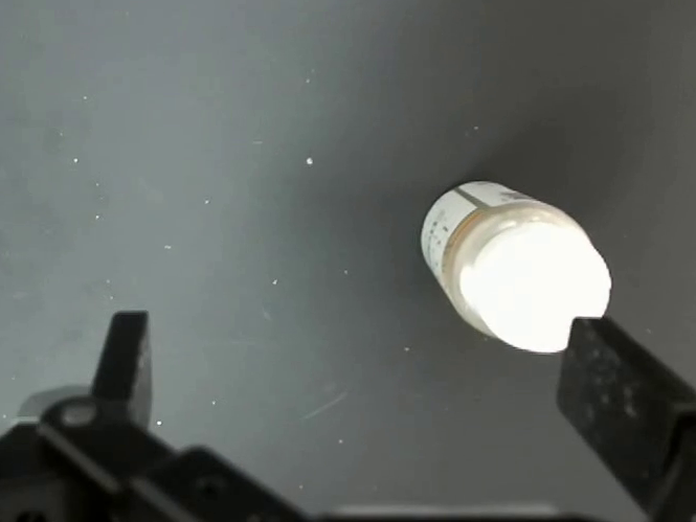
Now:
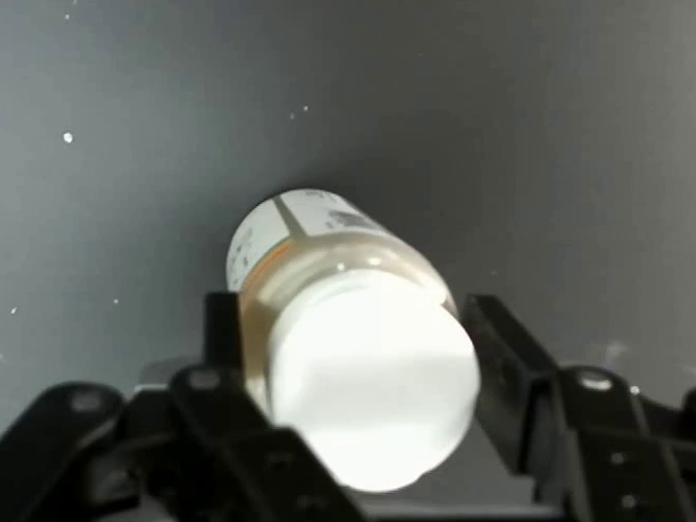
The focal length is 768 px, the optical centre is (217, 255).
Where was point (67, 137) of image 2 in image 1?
[307, 159]
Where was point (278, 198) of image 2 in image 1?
[458, 188]
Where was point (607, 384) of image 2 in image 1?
on the gripper
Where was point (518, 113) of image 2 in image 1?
[632, 114]
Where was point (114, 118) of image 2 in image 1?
[338, 143]
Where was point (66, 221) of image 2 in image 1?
[307, 215]
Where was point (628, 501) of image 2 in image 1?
on the gripper
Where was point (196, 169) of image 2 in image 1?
[396, 174]
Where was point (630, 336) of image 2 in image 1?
out of view
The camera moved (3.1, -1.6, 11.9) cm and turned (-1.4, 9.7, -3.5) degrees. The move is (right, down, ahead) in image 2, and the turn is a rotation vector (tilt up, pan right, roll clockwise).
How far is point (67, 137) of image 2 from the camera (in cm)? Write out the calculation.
In image 1: (307, 159)
Lens distortion: small
Corrected for the turn = (307, 159) rotated by (1.4, -9.7, 3.5) degrees = (183, 142)
Shift in x = 183 - 67 = 116 px
Pixels from centre = 183 - 217 = -34 px
Depth = (focal length * move right - pixels from centre * move ahead) / shift = (768 * 3.1 - (-34) * 11.9) / 116 = (2380.8 - (-404.6)) / 116 = 2785.4 / 116 = 24.0 cm
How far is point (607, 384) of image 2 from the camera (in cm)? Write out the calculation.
In image 1: it moves with the camera, so can't triangulate
Depth by eye: about 12.4 cm
